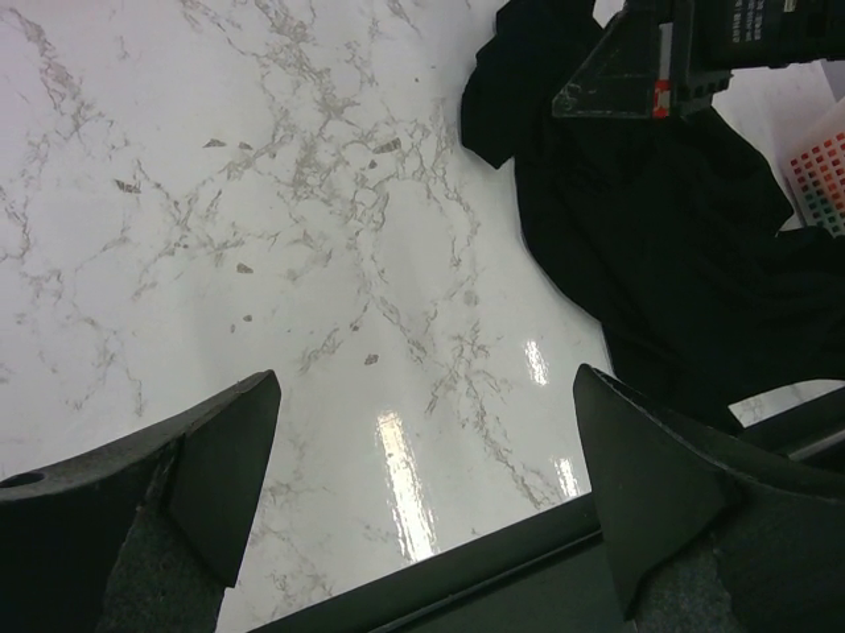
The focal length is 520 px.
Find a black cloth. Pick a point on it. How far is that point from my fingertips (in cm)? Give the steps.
Where the fingertips would meet: at (423, 383), depth ≈ 14.9 cm
Black cloth: at (652, 218), depth ≈ 46.1 cm
Forward = object depth - fingertip depth = 46.1 - 14.9 = 31.2 cm
Right of the fingertips ≈ 20.1 cm
Down from the fingertips ≈ -10.9 cm
Straight-line distance = √(forward² + right² + down²) = √(31.2² + 20.1² + (-10.9)²) = 38.7 cm
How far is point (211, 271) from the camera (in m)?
0.334
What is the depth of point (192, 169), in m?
0.344
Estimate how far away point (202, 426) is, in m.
0.100
